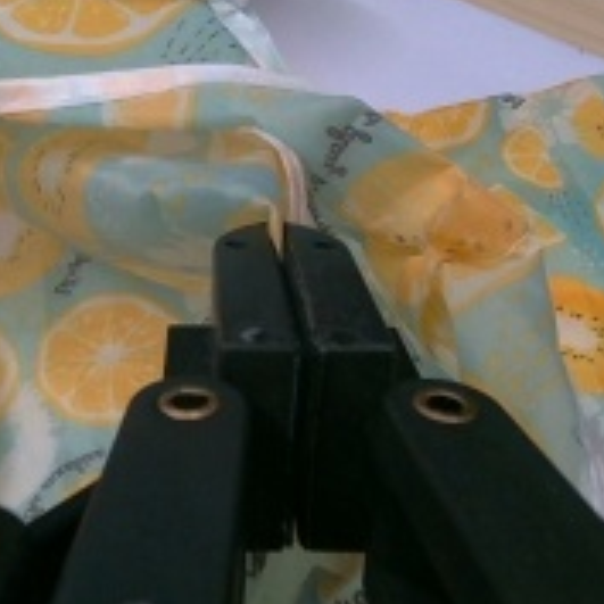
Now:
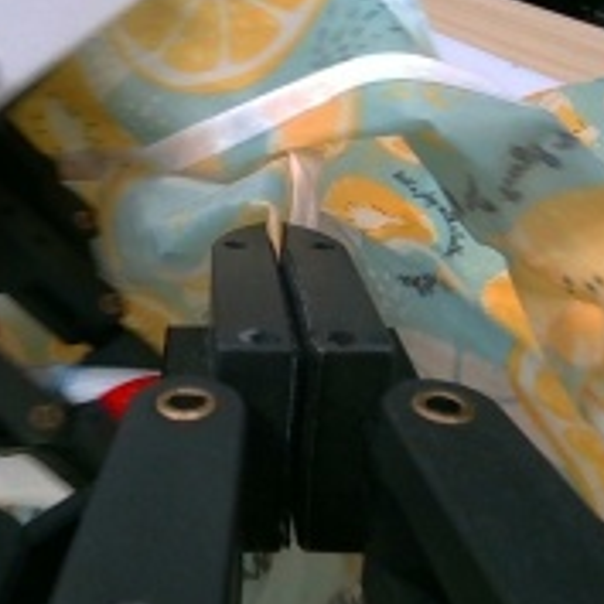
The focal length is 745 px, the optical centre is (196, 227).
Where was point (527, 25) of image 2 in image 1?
[591, 12]
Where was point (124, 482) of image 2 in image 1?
on the gripper
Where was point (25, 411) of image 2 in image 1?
moved
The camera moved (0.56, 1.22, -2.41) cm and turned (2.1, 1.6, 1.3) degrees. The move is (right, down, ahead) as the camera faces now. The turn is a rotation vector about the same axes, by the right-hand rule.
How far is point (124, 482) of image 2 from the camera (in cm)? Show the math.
In image 1: it moves with the camera, so can't triangulate
Depth ≈ 6.0 cm
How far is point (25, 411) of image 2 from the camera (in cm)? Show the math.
In image 1: it moved, so can't triangulate
Depth ≈ 15.6 cm
